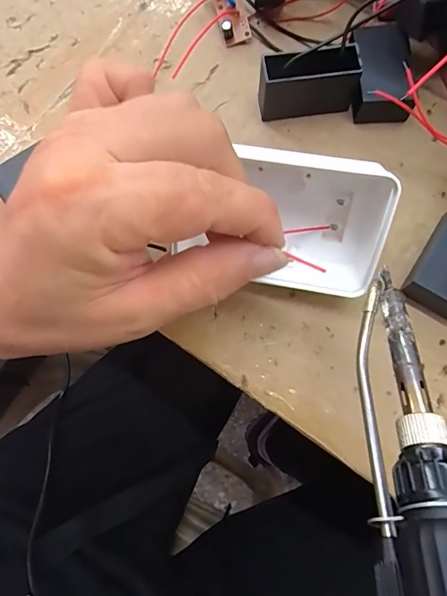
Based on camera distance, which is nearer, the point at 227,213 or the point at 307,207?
the point at 227,213

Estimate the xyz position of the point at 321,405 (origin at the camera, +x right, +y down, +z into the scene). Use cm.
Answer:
(4.5, 5.0, 18.5)

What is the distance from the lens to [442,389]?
7.34 inches

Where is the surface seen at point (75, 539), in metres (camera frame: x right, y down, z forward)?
(-0.112, 0.183, 0.305)

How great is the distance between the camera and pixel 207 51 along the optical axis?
0.758ft

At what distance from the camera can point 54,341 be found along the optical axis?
0.434ft

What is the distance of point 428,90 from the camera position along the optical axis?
0.223 meters

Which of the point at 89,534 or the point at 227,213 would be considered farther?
the point at 89,534

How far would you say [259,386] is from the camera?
0.620 ft

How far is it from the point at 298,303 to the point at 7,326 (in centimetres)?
12.6

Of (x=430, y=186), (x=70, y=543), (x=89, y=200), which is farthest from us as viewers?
(x=70, y=543)

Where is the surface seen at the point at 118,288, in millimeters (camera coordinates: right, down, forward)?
(-33, -3, 127)

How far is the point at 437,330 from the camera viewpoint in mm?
193

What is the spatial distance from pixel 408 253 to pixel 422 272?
0.071 ft

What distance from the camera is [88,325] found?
0.422ft

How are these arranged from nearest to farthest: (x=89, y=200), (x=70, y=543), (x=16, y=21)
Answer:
(x=89, y=200), (x=16, y=21), (x=70, y=543)

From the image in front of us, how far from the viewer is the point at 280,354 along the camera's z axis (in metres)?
0.192

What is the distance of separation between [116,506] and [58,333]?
0.259 m

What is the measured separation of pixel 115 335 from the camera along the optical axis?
134 millimetres

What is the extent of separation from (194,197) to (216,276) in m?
0.030

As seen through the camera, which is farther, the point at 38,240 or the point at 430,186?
the point at 430,186

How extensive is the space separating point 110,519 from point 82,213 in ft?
0.997
